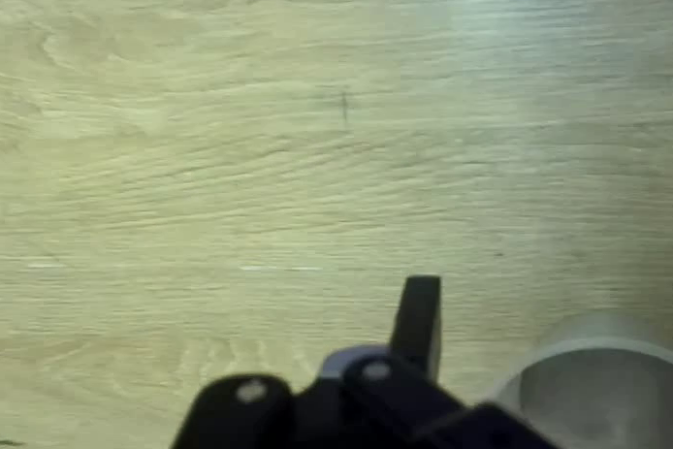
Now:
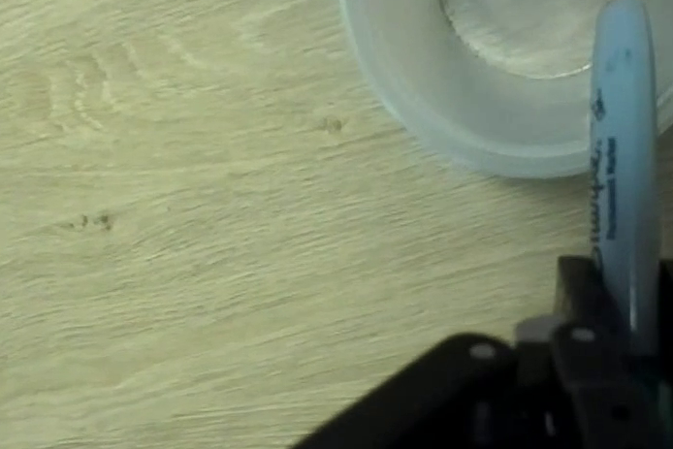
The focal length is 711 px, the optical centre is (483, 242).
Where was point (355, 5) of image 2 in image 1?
hidden
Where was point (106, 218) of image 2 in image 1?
out of view
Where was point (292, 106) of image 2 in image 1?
hidden
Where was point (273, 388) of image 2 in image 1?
out of view
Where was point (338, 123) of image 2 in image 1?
hidden
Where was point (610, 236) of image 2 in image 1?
moved
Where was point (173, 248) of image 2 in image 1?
out of view
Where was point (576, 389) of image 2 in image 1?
on the gripper
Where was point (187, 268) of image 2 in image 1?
out of view
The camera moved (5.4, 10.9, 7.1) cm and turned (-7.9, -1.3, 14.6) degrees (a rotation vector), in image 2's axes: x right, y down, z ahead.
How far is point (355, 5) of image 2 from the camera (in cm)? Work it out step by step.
In image 1: hidden, so can't triangulate
Depth ~ 21.5 cm
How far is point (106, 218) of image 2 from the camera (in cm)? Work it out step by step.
In image 1: out of view, so can't triangulate
Depth ~ 33.1 cm
